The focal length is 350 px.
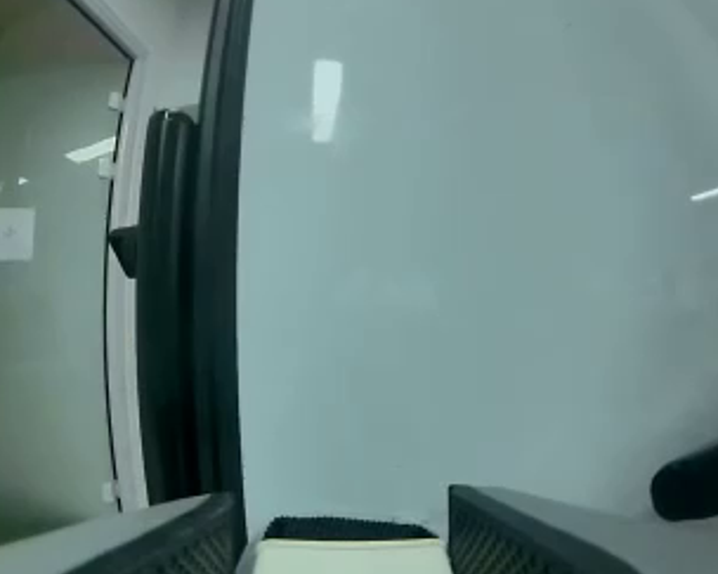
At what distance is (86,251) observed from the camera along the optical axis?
3.756ft

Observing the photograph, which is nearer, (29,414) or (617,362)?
(617,362)

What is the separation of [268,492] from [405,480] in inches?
2.29

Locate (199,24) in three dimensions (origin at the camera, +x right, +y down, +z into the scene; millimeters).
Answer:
(-754, -1317, 1470)

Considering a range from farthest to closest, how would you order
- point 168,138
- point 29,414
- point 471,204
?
point 29,414
point 471,204
point 168,138

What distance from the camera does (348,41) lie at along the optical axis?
152 mm

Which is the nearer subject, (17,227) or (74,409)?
(17,227)

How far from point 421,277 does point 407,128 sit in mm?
65

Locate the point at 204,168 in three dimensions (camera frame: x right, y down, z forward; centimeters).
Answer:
(-6.3, -5.0, 13.6)

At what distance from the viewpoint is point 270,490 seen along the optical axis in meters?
0.13

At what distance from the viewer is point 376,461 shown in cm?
13.6

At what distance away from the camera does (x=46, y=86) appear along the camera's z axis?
35.70 inches

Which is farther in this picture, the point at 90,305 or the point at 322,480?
the point at 90,305

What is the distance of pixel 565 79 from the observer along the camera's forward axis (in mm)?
157

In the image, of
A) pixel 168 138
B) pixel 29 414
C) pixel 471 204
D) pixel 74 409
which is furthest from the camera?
pixel 74 409

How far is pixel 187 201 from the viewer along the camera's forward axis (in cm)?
13.2

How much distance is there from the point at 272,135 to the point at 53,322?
1.35 m

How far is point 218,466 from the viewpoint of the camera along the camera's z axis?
0.13 metres

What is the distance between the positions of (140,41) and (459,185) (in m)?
1.82

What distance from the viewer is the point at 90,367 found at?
1133 millimetres

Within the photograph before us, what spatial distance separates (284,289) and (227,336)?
1.16 inches

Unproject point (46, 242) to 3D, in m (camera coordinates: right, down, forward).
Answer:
(-1.076, -0.183, 0.980)

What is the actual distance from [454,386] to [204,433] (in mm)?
104
